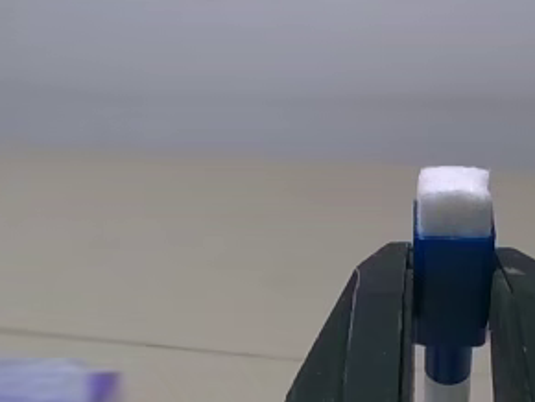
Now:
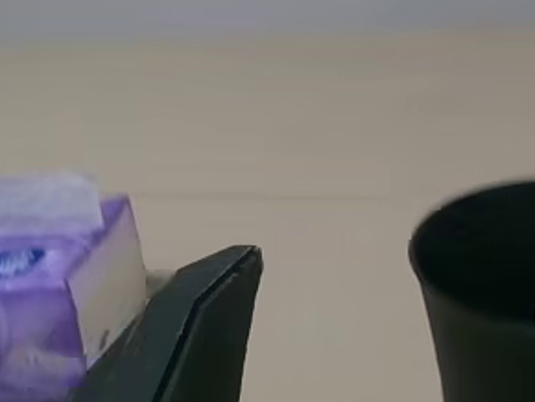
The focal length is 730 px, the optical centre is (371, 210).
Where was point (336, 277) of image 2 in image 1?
out of view
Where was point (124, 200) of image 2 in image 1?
[112, 377]
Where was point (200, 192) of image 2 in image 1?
[189, 341]
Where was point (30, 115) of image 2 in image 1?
[30, 229]
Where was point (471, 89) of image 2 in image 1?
hidden
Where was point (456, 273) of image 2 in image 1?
out of view
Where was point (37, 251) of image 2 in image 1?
out of view
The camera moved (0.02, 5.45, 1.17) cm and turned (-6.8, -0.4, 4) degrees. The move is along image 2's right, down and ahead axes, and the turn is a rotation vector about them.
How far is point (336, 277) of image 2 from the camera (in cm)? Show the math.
Match in image 1: out of view, so can't triangulate
Depth ≈ 40.5 cm
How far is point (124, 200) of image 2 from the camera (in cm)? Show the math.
Match in image 1: (112, 377)
Lens distortion: small
Without the rotation = (112, 377) rotated by (6.8, 0.4, -4) degrees = (132, 305)
Disparity in y = 305 − 200 = 105 px
Pixels from centre = 305 − 210 = 95 px
Depth = (focal length × move down − pixels from centre × move ahead) ÷ disparity = (730 × 5.45 − 95 × 1.17) ÷ 105 = (3978.5 − 111.15) ÷ 105 = 3867.35 ÷ 105 = 36.8 cm
